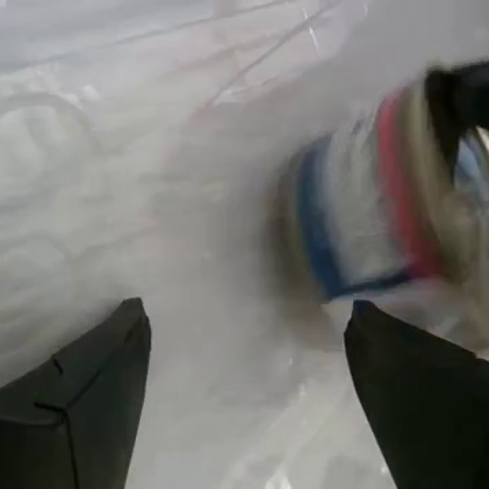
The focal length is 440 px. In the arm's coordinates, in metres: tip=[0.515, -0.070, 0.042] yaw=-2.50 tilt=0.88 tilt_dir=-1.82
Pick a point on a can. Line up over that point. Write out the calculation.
Can: pixel (405, 204)
Spot straight below the gripper: (178, 324)
Gap right in the picture: about 0.037 m
Gap up in the picture: about 0.032 m
Picture right, in the arm's axes = (cos(yaw), sin(yaw)) = (cos(-2.50), sin(-2.50)) = (-0.801, -0.598)
Picture up, in the arm's axes = (-sin(yaw), cos(yaw)) = (0.598, -0.801)
Move = gap right * picture right + gap up * picture up = 0.037 * (-0.801, -0.598) + 0.032 * (0.598, -0.801) = (-0.011, -0.048) m
Goal = tip + move = (0.515, -0.070) + (-0.011, -0.048) = (0.504, -0.118) m
Length of the move = sqrt((-0.011)^2 + (-0.048)^2) = 0.049 m
Lined up to begin with (within 0.02 m)? 0.049 >= 0.02, so no
